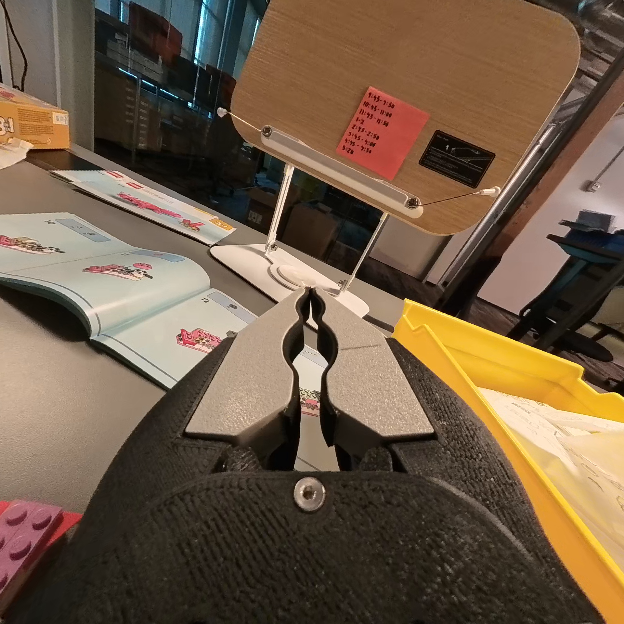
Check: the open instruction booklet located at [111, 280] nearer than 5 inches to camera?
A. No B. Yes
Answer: A.
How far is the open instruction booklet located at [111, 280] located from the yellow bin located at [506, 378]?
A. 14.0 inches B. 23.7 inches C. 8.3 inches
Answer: A.
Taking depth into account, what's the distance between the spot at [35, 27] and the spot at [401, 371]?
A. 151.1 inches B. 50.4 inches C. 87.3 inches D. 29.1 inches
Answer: A.
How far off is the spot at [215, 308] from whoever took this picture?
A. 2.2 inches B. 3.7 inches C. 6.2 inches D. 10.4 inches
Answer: D.
